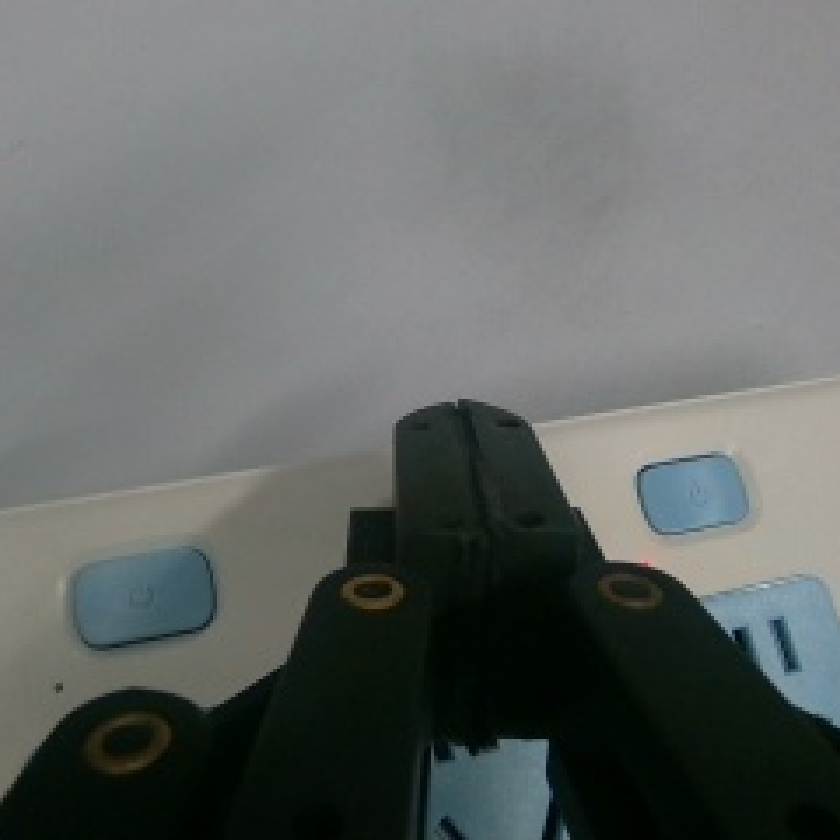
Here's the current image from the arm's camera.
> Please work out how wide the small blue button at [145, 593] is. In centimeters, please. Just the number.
1.1
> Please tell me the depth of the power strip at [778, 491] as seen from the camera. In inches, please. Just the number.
4.8
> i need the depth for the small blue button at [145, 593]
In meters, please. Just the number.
0.102
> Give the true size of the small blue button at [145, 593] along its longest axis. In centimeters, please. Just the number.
1.8
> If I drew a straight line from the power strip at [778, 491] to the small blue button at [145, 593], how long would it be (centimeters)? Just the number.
9.8
